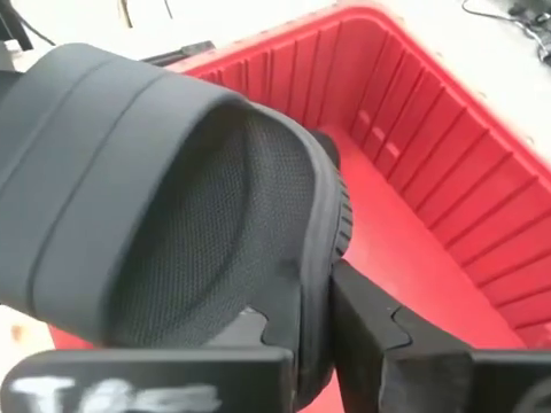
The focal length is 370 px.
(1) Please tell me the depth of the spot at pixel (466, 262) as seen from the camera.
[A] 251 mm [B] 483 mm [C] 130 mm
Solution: B
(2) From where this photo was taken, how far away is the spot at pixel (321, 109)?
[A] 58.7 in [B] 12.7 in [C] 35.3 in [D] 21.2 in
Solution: D
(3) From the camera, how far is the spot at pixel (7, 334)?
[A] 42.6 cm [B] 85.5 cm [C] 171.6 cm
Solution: A
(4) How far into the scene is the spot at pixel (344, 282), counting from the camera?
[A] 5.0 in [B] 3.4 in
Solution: B
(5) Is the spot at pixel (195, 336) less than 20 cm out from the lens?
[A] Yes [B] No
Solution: A
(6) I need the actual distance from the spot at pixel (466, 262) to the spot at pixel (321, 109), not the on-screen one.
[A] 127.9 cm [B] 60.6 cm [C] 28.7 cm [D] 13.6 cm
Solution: C
